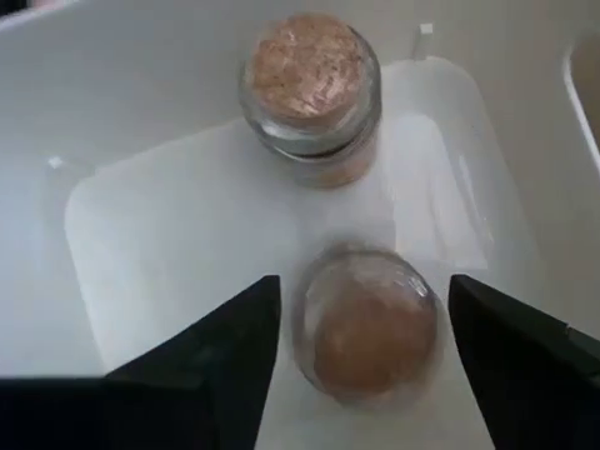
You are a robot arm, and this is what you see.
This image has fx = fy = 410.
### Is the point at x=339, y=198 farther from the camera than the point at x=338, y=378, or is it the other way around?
the point at x=339, y=198

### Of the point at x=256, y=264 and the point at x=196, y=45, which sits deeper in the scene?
the point at x=256, y=264

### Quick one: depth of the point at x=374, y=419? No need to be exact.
roughly 157 millimeters

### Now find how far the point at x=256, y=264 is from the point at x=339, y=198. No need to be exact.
roughly 43 millimeters

